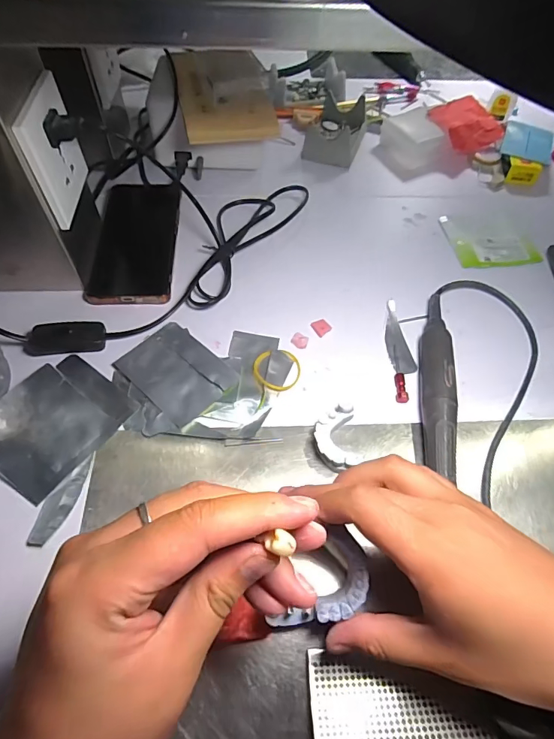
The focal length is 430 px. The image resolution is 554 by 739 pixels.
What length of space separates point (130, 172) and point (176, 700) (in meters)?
0.535

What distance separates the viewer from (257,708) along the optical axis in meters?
0.246

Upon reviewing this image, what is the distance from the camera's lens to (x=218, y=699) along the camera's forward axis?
0.811ft

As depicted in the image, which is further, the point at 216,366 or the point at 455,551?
the point at 216,366

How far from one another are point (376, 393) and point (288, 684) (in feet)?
0.700

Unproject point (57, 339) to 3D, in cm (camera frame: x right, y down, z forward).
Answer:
(-18.8, -2.6, 36.7)

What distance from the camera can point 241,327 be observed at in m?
0.399

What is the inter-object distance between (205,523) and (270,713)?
0.161 m

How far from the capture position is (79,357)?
373 millimetres

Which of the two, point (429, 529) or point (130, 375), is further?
point (130, 375)

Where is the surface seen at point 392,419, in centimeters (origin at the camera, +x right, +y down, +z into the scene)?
(9.4, 4.1, 35.1)

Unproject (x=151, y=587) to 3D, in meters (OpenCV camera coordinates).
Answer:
(-0.045, 0.079, 0.155)

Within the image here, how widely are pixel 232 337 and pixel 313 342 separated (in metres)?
0.074

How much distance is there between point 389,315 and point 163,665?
1.091ft

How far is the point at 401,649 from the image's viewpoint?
219 mm

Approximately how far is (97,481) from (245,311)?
0.195 m

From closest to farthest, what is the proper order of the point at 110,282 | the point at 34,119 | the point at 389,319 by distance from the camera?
the point at 34,119 → the point at 389,319 → the point at 110,282

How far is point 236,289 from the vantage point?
0.419 metres

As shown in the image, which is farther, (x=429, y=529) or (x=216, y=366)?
(x=216, y=366)

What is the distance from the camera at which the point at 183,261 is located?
1.458ft

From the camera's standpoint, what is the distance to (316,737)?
229 mm

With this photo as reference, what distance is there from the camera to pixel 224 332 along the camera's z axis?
39.3cm

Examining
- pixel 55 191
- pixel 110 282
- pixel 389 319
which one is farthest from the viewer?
pixel 110 282
